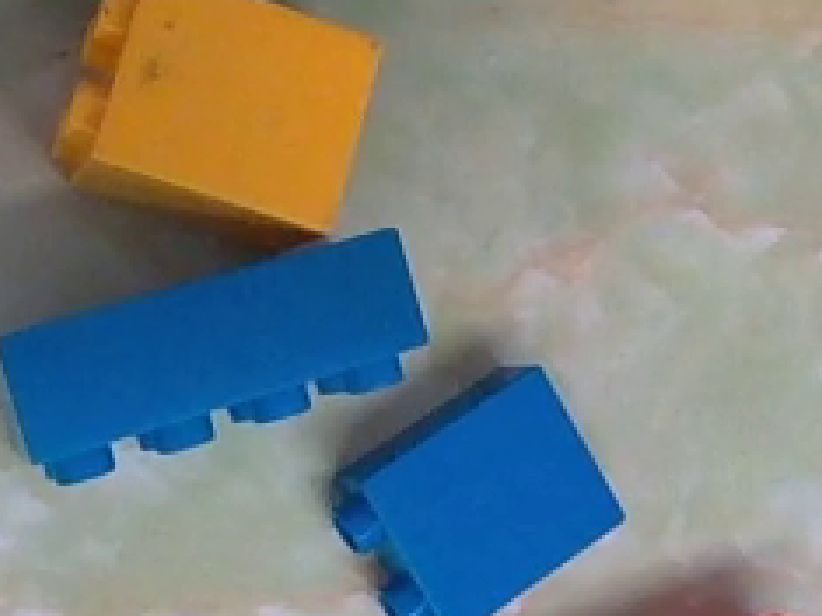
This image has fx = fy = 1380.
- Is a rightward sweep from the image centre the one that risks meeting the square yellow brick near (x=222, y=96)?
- no
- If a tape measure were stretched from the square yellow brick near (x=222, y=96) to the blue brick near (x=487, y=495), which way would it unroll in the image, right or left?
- right
